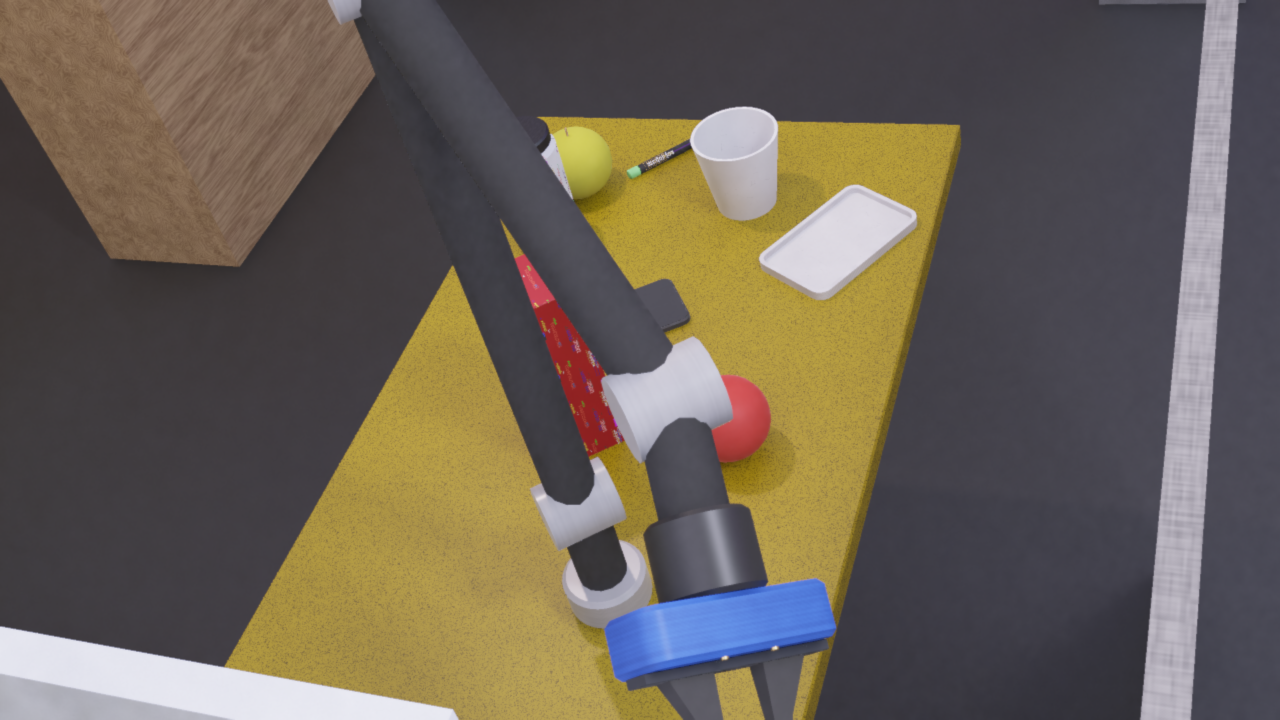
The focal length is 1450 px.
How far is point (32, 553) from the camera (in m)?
2.474
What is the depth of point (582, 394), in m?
1.276
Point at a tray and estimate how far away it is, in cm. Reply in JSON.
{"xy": [838, 242], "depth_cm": 146.1}
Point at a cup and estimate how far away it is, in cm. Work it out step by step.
Pixel: (742, 176)
Edges: (734, 108), (734, 219)
Size in the image = 219 − 108 = 111 px
Physical size ≈ 11.6 cm
Depth = focal length × physical size / size in the image = 1450 × 11.6 / 111 = 151.5 cm
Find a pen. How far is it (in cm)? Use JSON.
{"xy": [659, 159], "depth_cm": 161.1}
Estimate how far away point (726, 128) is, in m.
1.522
